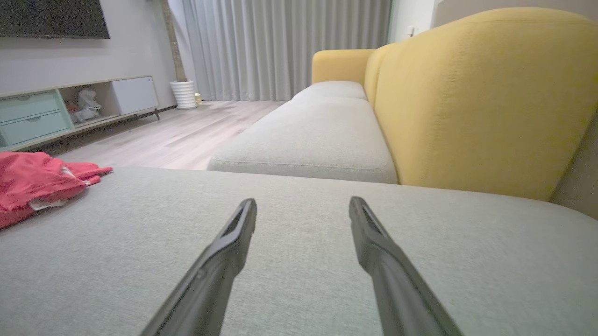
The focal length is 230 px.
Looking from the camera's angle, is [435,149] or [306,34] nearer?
[435,149]

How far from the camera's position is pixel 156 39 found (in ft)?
9.654

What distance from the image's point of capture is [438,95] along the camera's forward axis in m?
0.467

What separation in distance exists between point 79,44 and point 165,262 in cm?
306.0

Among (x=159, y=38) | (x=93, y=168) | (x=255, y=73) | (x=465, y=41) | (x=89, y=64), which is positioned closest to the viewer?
(x=465, y=41)

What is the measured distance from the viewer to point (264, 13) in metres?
3.271

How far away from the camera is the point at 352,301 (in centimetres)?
21.7

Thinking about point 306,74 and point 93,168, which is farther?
point 306,74

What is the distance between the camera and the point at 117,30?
2.449 meters

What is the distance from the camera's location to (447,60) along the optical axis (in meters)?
0.447

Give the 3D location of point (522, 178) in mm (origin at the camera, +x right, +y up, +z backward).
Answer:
(472, 17, -472)

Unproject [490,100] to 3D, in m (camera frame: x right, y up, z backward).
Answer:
(0.359, 0.162, -0.420)

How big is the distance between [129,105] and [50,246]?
2.609 meters

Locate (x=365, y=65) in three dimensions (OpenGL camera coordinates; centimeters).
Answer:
(72.5, 133.6, -250.5)

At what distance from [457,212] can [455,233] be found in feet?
0.206

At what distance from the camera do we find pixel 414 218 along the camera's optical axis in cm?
32.7

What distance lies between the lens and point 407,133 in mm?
618

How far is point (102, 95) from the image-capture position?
7.144 feet

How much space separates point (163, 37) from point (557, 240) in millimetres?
4111

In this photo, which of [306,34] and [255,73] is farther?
[255,73]

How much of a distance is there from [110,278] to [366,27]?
3.868 m

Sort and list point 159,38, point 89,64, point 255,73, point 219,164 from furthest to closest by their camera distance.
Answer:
point 255,73
point 159,38
point 89,64
point 219,164

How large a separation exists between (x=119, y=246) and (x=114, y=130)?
9.141 ft
